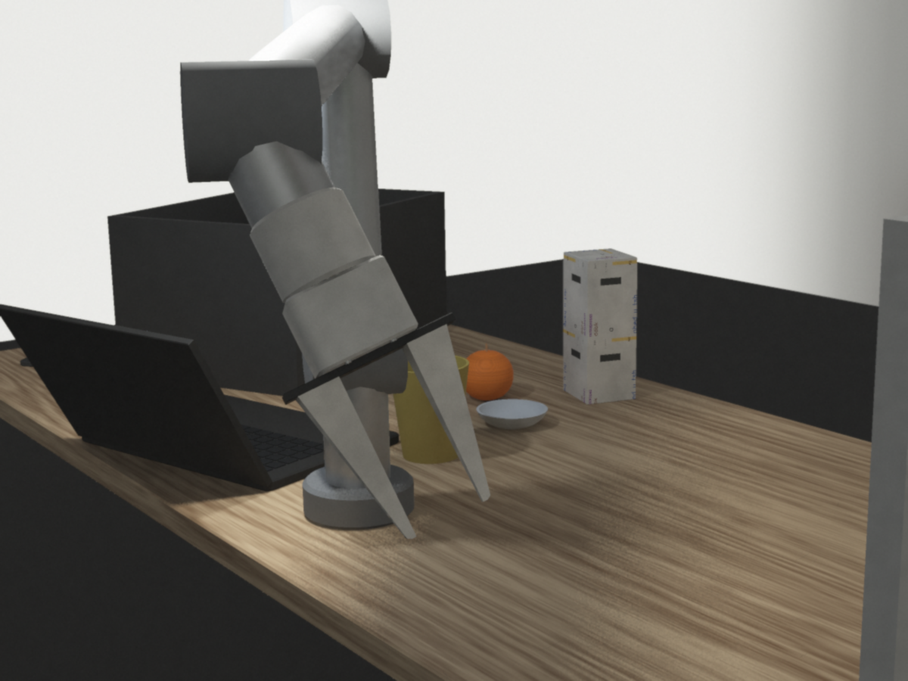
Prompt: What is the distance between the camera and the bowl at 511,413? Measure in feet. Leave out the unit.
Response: 5.5

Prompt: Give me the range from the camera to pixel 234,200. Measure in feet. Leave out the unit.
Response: 6.9

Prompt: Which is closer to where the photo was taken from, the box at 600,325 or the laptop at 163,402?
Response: laptop

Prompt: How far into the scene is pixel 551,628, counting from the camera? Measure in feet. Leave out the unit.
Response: 3.6

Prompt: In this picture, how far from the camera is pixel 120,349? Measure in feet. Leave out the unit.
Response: 4.6

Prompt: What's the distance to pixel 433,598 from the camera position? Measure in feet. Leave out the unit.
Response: 3.8

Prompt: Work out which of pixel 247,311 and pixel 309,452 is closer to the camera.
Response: pixel 309,452

